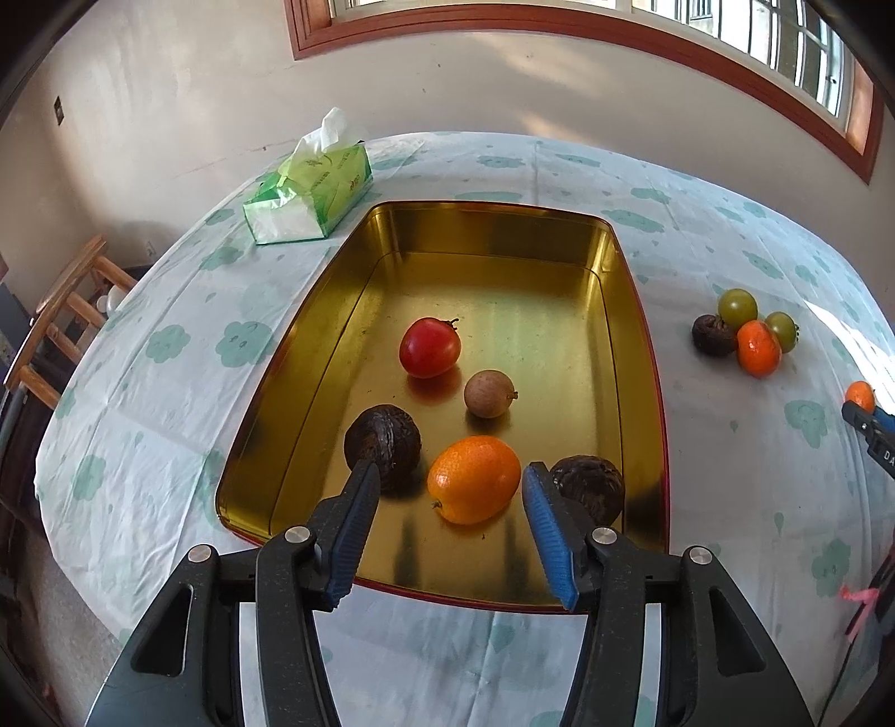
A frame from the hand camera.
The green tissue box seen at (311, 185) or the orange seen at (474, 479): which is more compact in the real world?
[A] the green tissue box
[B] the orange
B
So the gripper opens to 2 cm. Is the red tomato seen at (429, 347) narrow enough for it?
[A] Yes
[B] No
B
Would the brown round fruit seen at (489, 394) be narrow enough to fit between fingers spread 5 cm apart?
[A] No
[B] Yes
B
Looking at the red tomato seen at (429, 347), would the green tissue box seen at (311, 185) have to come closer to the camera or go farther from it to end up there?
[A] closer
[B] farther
A
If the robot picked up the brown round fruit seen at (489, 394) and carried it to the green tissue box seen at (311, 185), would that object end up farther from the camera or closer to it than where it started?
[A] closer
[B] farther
B
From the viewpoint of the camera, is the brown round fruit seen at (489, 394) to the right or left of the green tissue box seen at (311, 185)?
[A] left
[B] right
B
